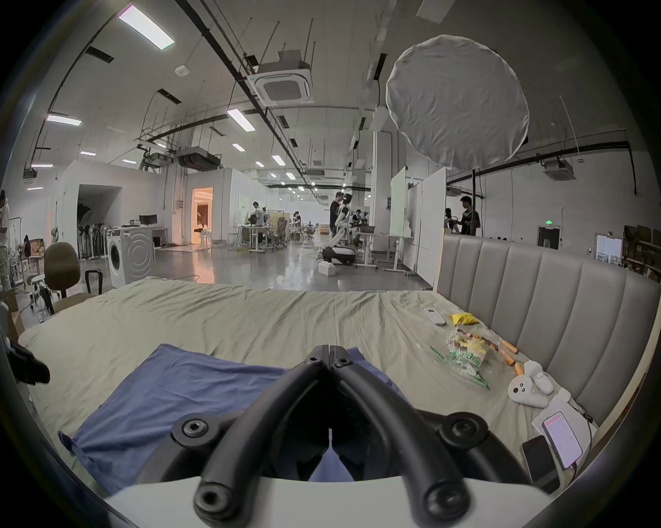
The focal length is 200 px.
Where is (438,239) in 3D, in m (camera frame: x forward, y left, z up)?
(2.496, -1.521, 0.352)

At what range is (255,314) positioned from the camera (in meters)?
0.717

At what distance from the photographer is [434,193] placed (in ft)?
8.421

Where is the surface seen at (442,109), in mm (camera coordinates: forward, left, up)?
(731, -611, 848)

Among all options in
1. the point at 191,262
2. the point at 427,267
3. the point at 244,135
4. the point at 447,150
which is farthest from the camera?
the point at 244,135

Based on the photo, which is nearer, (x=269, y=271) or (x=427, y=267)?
(x=427, y=267)

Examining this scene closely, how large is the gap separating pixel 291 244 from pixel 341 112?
502.1 cm

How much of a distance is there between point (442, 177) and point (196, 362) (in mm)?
3031

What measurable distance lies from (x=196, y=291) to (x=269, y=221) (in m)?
5.836

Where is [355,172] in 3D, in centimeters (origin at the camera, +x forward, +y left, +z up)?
(700.3, -95.3, 356.0)

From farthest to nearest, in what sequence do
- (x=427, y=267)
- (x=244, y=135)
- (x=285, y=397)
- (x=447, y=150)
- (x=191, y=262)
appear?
(x=244, y=135)
(x=191, y=262)
(x=427, y=267)
(x=447, y=150)
(x=285, y=397)

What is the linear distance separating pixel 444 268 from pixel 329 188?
6.883m

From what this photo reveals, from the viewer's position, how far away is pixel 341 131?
616.1 centimetres

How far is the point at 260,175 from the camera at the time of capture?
23.453ft

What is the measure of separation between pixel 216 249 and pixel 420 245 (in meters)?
5.710

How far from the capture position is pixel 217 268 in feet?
11.615

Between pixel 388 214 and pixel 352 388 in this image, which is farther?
pixel 388 214

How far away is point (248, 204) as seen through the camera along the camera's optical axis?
7305mm

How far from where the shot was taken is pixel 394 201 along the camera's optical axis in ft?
13.992

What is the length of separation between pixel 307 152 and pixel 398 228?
5.760 meters

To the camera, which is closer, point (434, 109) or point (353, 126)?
point (434, 109)

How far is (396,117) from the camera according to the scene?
935 mm

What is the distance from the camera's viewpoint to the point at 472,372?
36.5 centimetres
